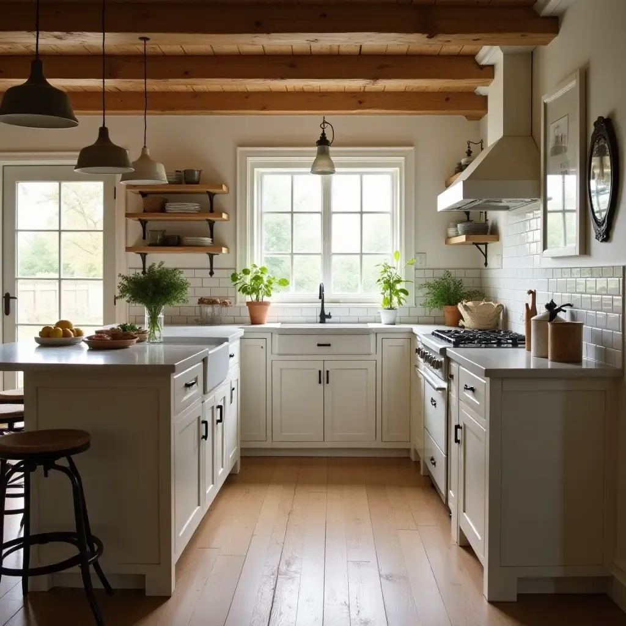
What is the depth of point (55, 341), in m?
3.340
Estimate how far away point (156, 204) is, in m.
5.164
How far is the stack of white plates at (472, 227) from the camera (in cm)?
483.2
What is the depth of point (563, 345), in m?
2.889
